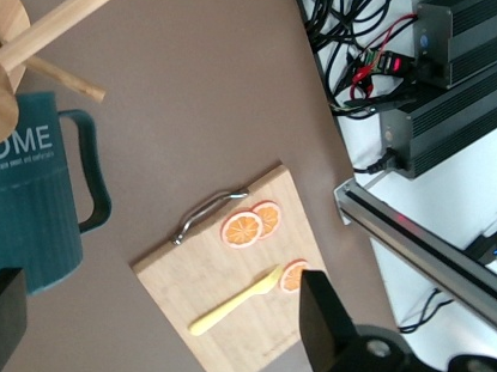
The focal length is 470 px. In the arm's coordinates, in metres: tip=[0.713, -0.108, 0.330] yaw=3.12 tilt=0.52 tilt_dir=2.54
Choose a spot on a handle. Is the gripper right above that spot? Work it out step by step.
Handle: at (85, 124)
Spot straight below the gripper: (29, 76)
Error right in the image: about 0.015 m
Error up in the image: about 0.003 m
Image right, in the arm's axes = (cos(yaw), sin(yaw)) = (cos(3.12), sin(3.12)) = (-1.000, 0.022)
Image up, in the arm's axes = (-sin(yaw), cos(yaw)) = (-0.022, -1.000)
Move = error right * image right + error up * image up = 0.015 * (-1.000, 0.022) + 0.003 * (-0.022, -1.000) = (-0.015, -0.003) m
Target = tip + move = (0.713, -0.108) + (-0.015, -0.003) = (0.698, -0.111) m
Length of the move = sqrt((-0.015)^2 + (-0.003)^2) = 0.015 m
Lined up (within 0.02 m)? 0.015 < 0.02, so yes
